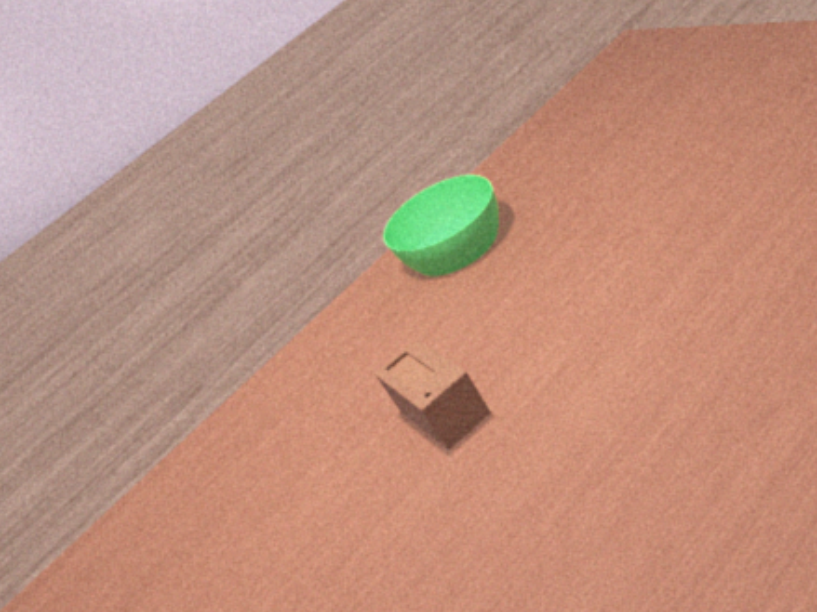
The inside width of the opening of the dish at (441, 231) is 13.6 centimetres.
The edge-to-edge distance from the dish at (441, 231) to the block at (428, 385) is 16.6 centimetres.
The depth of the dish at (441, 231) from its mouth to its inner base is 4.6 centimetres.
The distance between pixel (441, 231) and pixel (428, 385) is 35.4 centimetres.
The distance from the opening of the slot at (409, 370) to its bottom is 0.5 centimetres.
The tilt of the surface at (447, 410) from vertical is 0°.
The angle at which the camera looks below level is 30°.
